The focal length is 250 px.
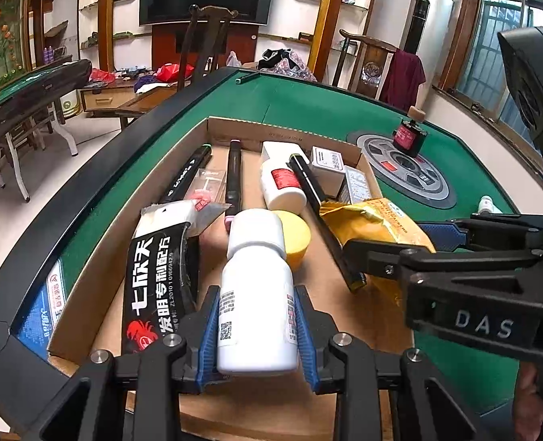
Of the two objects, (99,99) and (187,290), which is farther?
(99,99)

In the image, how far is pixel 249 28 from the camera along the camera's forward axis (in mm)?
1704

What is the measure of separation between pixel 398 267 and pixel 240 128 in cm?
24.7

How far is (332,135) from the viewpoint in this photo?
39.3 cm

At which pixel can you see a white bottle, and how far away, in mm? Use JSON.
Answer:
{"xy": [256, 291], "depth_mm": 94}

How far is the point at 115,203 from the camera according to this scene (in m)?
0.203

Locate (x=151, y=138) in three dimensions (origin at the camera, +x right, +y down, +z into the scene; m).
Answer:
(-0.156, -0.109, 0.285)

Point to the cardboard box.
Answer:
(290, 128)

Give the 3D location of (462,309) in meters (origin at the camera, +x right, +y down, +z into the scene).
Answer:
(0.054, 0.024, 0.050)

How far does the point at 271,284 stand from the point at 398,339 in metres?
0.102

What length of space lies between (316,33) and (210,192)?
221.0 cm

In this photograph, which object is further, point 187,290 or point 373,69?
point 373,69

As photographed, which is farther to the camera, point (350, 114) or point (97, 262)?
point (350, 114)

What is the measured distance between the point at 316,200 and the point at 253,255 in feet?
0.398

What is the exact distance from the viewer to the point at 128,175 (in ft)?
0.767

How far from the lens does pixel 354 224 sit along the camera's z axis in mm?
135

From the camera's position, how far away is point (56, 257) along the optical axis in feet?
0.481

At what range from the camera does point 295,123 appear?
1.308ft

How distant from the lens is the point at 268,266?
0.103m
